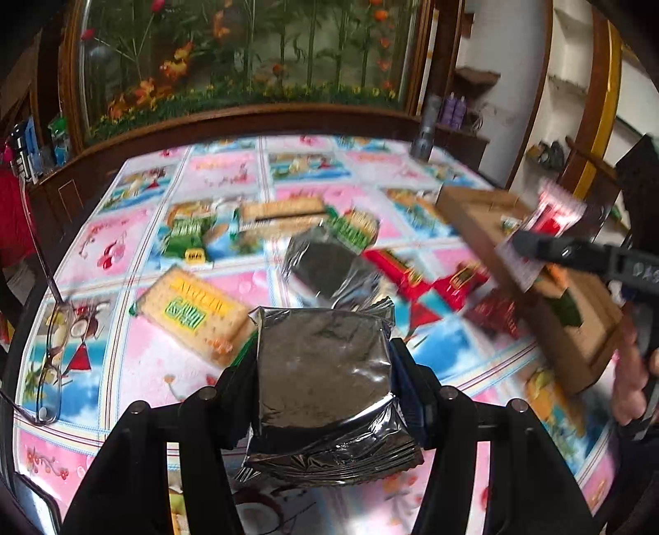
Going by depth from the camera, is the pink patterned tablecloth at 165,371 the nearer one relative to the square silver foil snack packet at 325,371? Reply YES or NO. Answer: NO.
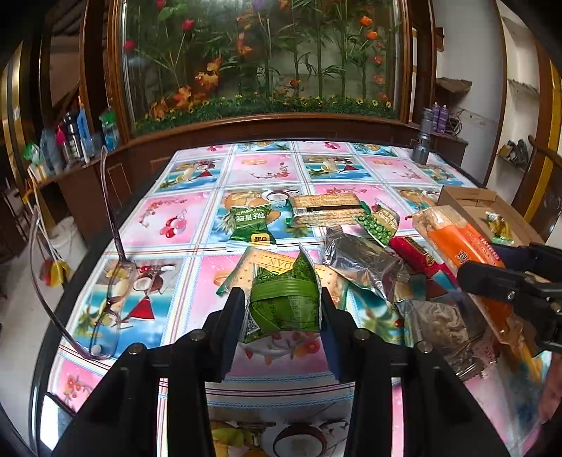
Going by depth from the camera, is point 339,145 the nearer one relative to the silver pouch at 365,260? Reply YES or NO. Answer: NO.
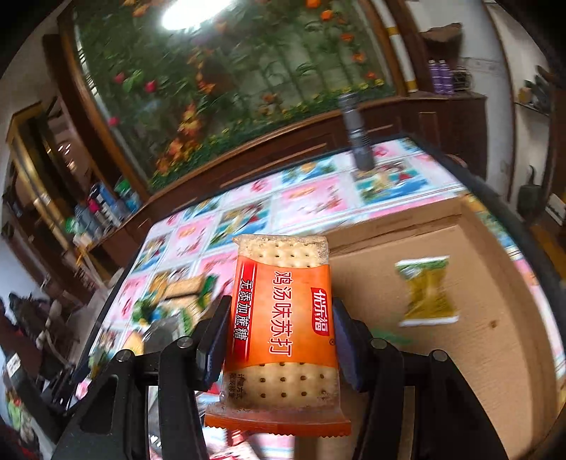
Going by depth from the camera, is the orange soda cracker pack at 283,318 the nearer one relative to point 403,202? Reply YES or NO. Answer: YES.
